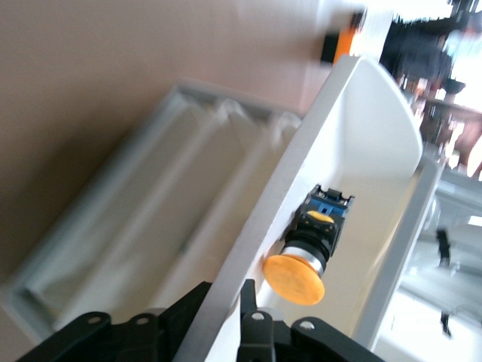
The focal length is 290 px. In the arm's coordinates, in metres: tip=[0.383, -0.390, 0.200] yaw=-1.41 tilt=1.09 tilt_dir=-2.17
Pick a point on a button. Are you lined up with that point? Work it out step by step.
Button: pixel (303, 261)
Where the gripper would land if it went straight down: (38, 165)
Error right in the image ≈ 0.039 m
Error up in the image ≈ 0.009 m, ignoring height (the point only appears below the landing spot because of the viewpoint)
Image right, in the arm's axes = (cos(yaw), sin(yaw)) = (cos(-1.41), sin(-1.41)) = (0.160, -0.987)
Image up, in the arm's axes = (-sin(yaw), cos(yaw)) = (0.987, 0.160)
Move = error right · image right + error up · image up = 0.039 · (0.160, -0.987) + 0.009 · (0.987, 0.160) = (0.015, -0.037) m
Goal = tip + move = (0.383, -0.390) + (0.015, -0.037) = (0.398, -0.427) m
Length of the move = √(0.015² + (-0.037)²) = 0.040 m
Lined up (within 0.02 m)? 0.040 ≥ 0.02, so no
